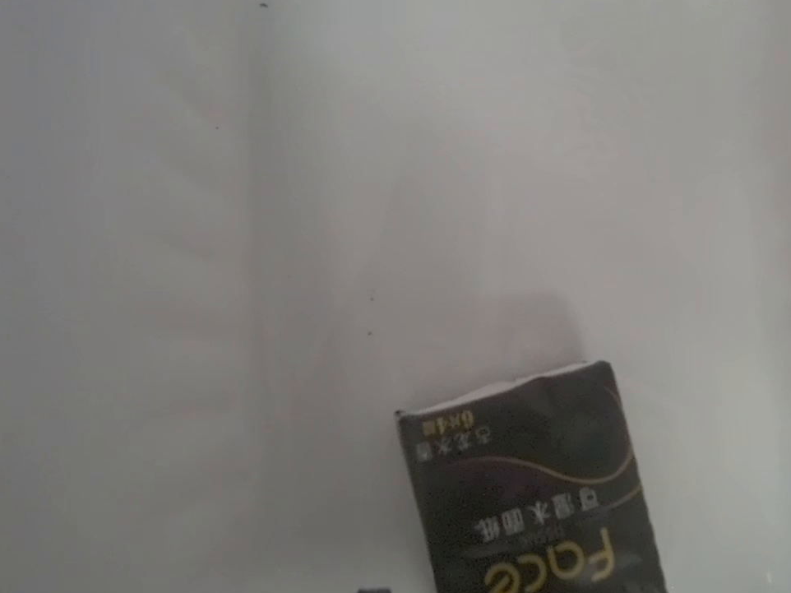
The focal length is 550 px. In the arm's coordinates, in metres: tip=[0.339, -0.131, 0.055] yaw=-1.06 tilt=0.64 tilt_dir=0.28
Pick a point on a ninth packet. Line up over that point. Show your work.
Ninth packet: pixel (541, 531)
Spot straight below the gripper: (438, 536)
Gap right in the image ≈ 0.023 m
Gap up in the image ≈ 0.001 m
Image right, in the arm's axes = (cos(yaw), sin(yaw)) = (cos(-1.06), sin(-1.06)) = (0.489, -0.872)
Image up, in the arm's axes = (-sin(yaw), cos(yaw)) = (0.872, 0.489)
Move = gap right × image right + gap up × image up = 0.023 × (0.489, -0.872) + 0.001 × (0.872, 0.489) = (0.012, -0.020) m
Goal = tip + move = (0.339, -0.131) + (0.012, -0.020) = (0.351, -0.151) m
Distance to move = √(0.012² + (-0.020)²) = 0.023 m
Lined up already (within 0.02 m)? 0.023 ≥ 0.02, so no
